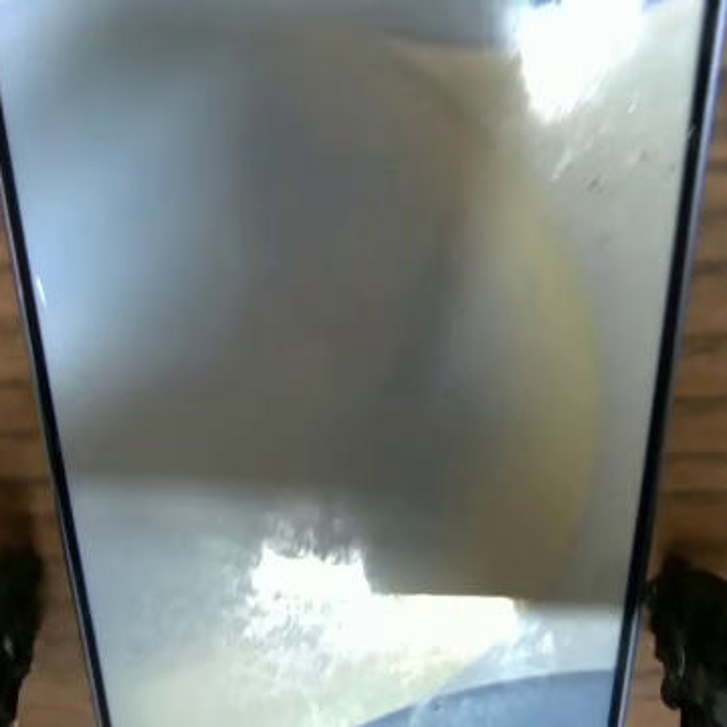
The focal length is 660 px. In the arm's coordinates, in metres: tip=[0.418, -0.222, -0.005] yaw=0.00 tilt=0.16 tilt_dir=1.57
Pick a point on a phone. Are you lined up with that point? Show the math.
Phone: pixel (354, 194)
Where the gripper would land: (346, 595)
Offset right in the image: about 0.000 m
Offset up in the image: about 0.056 m
Image right, in the arm's axes = (cos(yaw), sin(yaw)) = (cos(0.00), sin(0.00)) = (1.000, 0.000)
Image up, in the arm's axes = (-sin(yaw), cos(yaw)) = (0.000, 1.000)
Move = offset right * image right + offset up * image up = 0.000 * (1.000, 0.000) + 0.056 * (0.000, 1.000) = (0.000, 0.056) m
Target = tip + move = (0.418, -0.222) + (0.000, 0.056) = (0.418, -0.166) m
Length of the move = sqrt(0.000^2 + 0.056^2) = 0.056 m
Lined up (within 0.02 m)? 0.056 >= 0.02, so no
